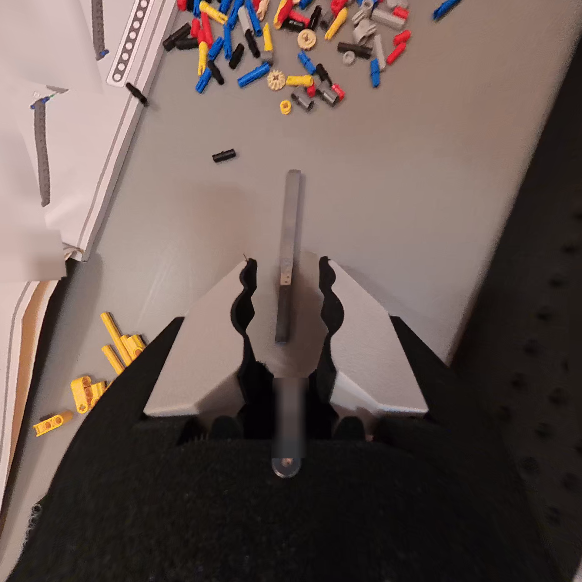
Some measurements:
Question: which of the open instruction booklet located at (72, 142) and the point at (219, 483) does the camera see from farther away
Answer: The open instruction booklet located at (72, 142).

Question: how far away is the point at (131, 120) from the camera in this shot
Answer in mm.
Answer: 172mm.

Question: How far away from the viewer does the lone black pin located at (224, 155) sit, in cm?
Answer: 16.9cm.

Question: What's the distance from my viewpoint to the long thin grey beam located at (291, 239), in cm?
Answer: 16.9cm.

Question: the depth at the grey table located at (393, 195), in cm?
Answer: 16.9cm.

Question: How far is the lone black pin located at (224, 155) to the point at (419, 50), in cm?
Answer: 15.6cm.

